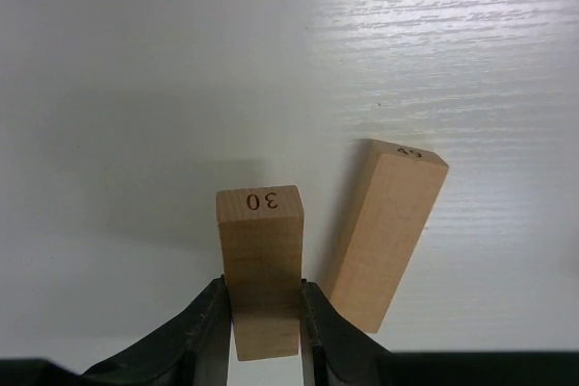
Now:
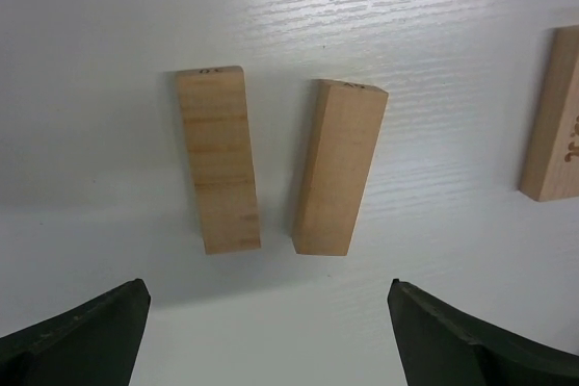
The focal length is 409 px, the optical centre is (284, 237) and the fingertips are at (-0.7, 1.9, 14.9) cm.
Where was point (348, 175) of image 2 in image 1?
[390, 251]
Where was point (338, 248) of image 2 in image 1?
[368, 325]
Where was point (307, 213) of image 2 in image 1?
[338, 283]
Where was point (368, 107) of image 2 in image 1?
[423, 180]
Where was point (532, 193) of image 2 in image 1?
out of view
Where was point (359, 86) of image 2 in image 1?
[415, 154]
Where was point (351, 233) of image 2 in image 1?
[385, 311]
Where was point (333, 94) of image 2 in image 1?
[382, 162]
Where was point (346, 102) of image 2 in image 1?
[397, 173]
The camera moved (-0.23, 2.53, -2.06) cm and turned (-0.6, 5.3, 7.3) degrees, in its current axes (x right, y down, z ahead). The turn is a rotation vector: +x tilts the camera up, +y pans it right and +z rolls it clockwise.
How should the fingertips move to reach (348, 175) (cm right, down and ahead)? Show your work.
Same point in image 1: (390, 251)
Lens distortion: small
With the camera's turn undone = (390, 251) rotated by (0.6, -5.3, -7.3) degrees = (351, 236)
Disparity in y = 236 - 175 = 61 px
Pixels from centre = 236 - 237 = -1 px
Depth = (focal length * move down - pixels from centre * move ahead) / disparity = (409 * 2.53 - (-1) * (-2.06)) / 61 = (1034.77 - 2.06) / 61 = 1032.71 / 61 = 16.9 cm
Right of the camera = (x - centre x) * depth / focal length = (348 - 284) * 16.9 / 409 = 2.6 cm
Down from the camera = (y - centre y) * depth / focal length = (175 - 237) * 16.9 / 409 = -2.6 cm
Offset = (right, down, depth) - fingertips = (2.6, -2.6, 16.9) - (-0.7, 1.9, 14.9) = (3.3, -4.5, 2.0) cm
Would the fingertips close on that exact spot? no
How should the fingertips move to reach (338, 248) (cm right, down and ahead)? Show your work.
Same point in image 1: (368, 325)
Lens distortion: small
With the camera's turn undone = (368, 325) rotated by (0.6, -5.3, -7.3) degrees = (339, 310)
Disparity in y = 310 - 248 = 62 px
Pixels from centre = 310 - 237 = 73 px
Depth = (focal length * move down - pixels from centre * move ahead) / disparity = (409 * 2.53 - 73 * (-2.06)) / 62 = (1034.77 - (-150.38)) / 62 = 1185.15 / 62 = 19.1 cm
Right of the camera = (x - centre x) * depth / focal length = (338 - 284) * 19.1 / 409 = 2.5 cm
Down from the camera = (y - centre y) * depth / focal length = (248 - 237) * 19.1 / 409 = 0.5 cm
Offset = (right, down, depth) - fingertips = (2.5, 0.5, 19.1) - (-0.7, 1.9, 14.9) = (3.2, -1.4, 4.2) cm
Would the fingertips close on that exact spot? no
